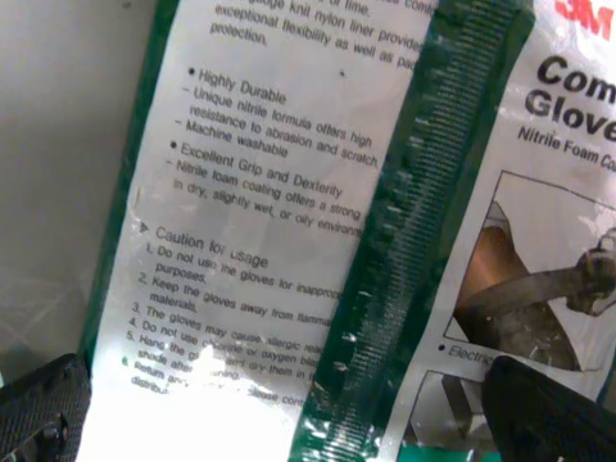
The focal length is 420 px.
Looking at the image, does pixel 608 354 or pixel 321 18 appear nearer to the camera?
pixel 321 18

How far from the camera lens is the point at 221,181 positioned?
86 mm

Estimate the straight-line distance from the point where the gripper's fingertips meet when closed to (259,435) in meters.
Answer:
0.015

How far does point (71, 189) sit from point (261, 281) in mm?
45

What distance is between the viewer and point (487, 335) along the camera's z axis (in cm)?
9.8

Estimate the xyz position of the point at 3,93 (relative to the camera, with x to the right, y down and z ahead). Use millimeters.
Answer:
(-61, -28, 79)

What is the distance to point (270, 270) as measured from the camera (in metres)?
0.090

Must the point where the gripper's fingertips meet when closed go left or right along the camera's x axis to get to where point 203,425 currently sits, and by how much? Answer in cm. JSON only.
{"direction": "left", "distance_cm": 1.8}

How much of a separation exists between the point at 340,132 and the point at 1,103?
69 millimetres

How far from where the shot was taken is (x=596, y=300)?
10.1cm

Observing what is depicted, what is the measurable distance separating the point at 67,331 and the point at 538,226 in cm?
10.9

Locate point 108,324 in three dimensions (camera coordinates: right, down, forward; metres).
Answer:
(-0.044, 0.020, 0.088)

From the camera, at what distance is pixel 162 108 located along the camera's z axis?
0.081 m

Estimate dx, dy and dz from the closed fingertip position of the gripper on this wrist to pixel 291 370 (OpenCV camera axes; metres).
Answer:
(0.003, -0.002, 0.000)

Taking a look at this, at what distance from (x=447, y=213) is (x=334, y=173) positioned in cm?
2.7

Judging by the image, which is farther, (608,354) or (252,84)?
(608,354)

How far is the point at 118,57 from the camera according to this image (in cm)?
8.1

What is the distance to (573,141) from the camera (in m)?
0.094

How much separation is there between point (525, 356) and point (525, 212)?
1.33 inches

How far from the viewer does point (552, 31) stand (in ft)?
0.296

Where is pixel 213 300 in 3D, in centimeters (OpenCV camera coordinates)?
(-2.1, 1.5, 8.9)

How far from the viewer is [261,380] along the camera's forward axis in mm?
95
